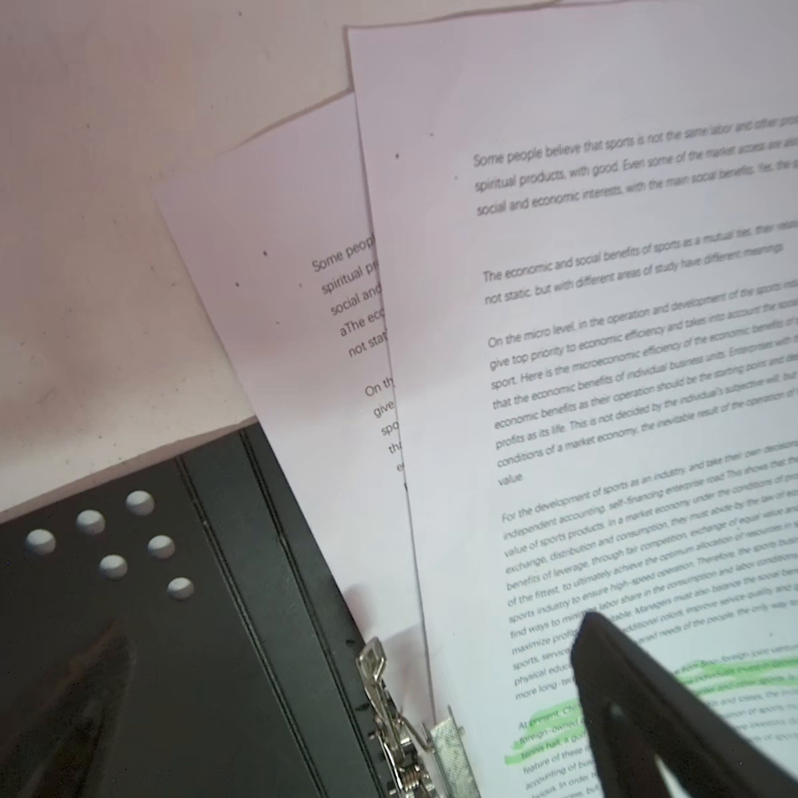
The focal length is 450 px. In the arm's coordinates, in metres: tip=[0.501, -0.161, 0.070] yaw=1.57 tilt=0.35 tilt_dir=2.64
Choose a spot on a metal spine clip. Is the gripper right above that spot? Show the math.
Metal spine clip: pixel (401, 741)
Spot straight below the gripper: (312, 537)
Offset right in the picture: about 0.032 m
Offset up in the picture: about -0.081 m
Picture right, in the arm's axes = (cos(yaw), sin(yaw)) = (cos(1.57), sin(1.57)) = (0.001, 1.000)
Picture up, in the arm's axes = (-sin(yaw), cos(yaw)) = (-1.000, 0.001)
Move = offset right * picture right + offset up * picture up = 0.032 * (0.001, 1.000) + (-0.081) * (-1.000, 0.001) = (0.081, 0.032) m
Goal = tip + move = (0.501, -0.161) + (0.081, 0.032) = (0.582, -0.129) m
Distance to move = sqrt(0.081^2 + 0.032^2) = 0.087 m
Lined up (within 0.02 m)? 0.087 >= 0.02, so no
